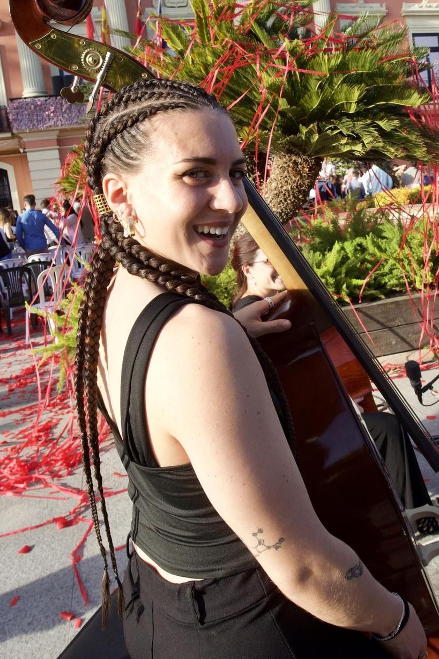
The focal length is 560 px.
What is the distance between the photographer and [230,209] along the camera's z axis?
3.30ft

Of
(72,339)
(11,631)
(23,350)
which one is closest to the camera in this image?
(11,631)

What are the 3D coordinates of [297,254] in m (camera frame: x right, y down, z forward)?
(0.21, -0.20, 1.47)

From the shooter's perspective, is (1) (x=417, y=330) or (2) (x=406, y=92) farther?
(1) (x=417, y=330)

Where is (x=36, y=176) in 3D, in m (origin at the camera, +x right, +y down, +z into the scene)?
(-6.30, -5.31, 19.45)

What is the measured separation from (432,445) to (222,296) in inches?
139

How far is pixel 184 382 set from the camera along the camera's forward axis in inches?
34.1

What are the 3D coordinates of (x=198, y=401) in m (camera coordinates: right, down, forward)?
(-0.03, 0.10, 0.85)

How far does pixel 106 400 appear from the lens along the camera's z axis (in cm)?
126

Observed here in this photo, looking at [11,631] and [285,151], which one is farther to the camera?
[285,151]

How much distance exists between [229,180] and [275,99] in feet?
7.08

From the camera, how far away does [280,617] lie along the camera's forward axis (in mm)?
1060

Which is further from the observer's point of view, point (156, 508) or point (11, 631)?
point (11, 631)

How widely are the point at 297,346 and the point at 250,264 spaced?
119 cm

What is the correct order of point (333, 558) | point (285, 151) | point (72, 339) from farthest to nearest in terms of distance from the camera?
point (72, 339), point (285, 151), point (333, 558)

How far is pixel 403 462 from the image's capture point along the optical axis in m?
2.59

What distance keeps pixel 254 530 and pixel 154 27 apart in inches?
126

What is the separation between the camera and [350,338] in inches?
58.0

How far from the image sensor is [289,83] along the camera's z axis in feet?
9.65

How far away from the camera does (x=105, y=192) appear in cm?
111

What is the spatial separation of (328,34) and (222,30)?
67 cm

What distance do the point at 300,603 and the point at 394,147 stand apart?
2.80m

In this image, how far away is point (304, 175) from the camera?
335 centimetres
